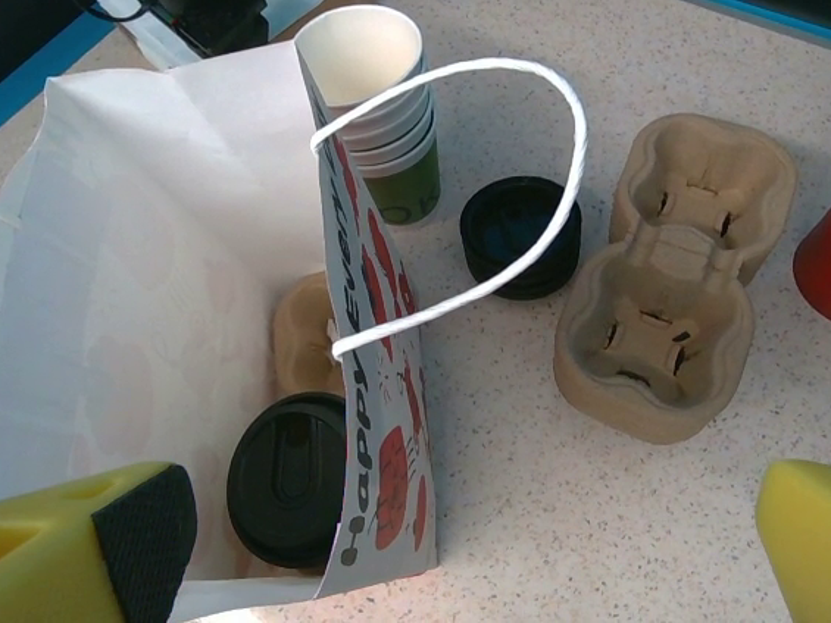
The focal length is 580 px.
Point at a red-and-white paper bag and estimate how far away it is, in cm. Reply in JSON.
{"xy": [153, 240], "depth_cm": 30.5}
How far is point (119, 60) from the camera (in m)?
0.648
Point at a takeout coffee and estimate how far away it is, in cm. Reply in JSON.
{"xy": [290, 479], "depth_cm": 29.4}
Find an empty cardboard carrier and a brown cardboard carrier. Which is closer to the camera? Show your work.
Empty cardboard carrier: at (674, 279), depth ~ 35.3 cm
Brown cardboard carrier: at (303, 332), depth ~ 42.7 cm
Depths: 35.3 < 42.7
Answer: empty cardboard carrier
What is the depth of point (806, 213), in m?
0.464
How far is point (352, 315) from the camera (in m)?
0.199
